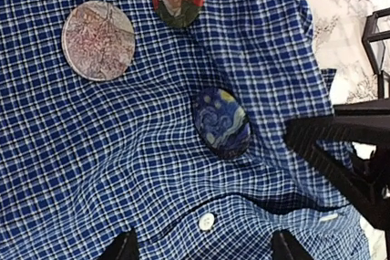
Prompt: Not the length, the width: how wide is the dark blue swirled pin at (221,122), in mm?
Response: approx. 46 mm

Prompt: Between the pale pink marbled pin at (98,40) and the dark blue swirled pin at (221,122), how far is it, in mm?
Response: approx. 86 mm

